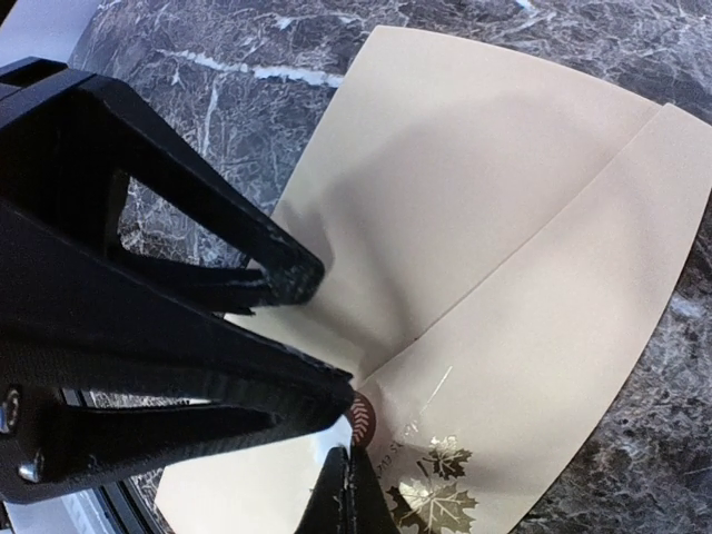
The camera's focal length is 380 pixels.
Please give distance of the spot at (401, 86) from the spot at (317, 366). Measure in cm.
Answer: About 8.3 centimeters.
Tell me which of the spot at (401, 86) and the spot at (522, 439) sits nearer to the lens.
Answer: The spot at (522, 439).
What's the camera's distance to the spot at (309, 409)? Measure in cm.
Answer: About 6.8 centimeters.
